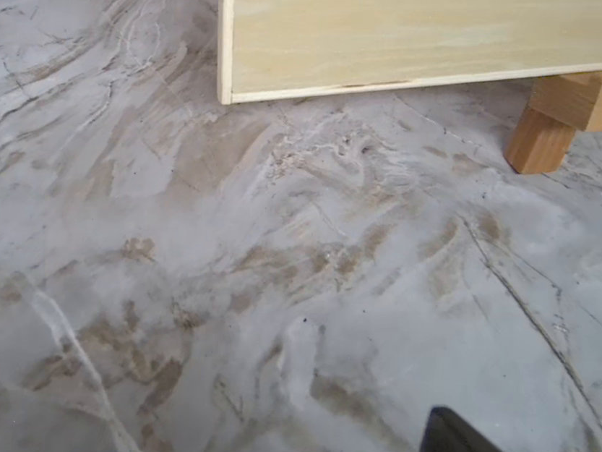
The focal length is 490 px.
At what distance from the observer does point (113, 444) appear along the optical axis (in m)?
0.154

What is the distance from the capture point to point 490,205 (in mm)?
240

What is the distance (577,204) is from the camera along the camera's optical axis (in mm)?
251

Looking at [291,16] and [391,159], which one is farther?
[391,159]

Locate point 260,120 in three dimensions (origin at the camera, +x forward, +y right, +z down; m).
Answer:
(0.236, -0.021, -0.048)

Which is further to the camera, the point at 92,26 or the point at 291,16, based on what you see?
the point at 92,26

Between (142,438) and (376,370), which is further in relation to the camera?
(376,370)

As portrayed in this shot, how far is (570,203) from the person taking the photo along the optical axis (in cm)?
25.1

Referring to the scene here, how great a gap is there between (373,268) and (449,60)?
79 mm

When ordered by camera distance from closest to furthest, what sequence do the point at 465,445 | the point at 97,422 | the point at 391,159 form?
the point at 465,445, the point at 97,422, the point at 391,159

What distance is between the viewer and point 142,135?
21.5cm

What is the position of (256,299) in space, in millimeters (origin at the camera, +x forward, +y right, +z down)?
(190, -19, 25)

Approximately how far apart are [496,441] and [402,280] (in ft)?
0.180

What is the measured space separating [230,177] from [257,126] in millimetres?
33

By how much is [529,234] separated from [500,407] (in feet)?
0.243

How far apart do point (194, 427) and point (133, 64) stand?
0.546ft

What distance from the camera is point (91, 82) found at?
22.5cm

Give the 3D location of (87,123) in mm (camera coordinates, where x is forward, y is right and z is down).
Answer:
(212, -101, -45)

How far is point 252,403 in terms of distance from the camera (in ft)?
0.562

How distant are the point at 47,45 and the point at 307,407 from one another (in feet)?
0.679

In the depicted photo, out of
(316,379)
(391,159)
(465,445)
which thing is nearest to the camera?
(465,445)

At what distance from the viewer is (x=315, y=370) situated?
0.183 meters

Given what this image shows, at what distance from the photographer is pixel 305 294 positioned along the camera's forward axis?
19.6cm
